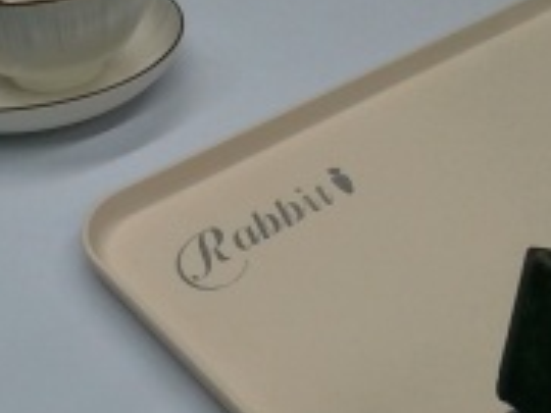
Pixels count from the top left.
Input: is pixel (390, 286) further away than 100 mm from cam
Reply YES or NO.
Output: YES
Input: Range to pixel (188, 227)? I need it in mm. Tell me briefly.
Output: 292 mm from the camera.
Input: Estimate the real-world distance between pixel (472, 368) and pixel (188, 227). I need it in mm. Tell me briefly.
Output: About 125 mm, straight-line.
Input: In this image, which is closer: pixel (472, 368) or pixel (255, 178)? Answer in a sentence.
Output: Pixel (472, 368) sits closer.
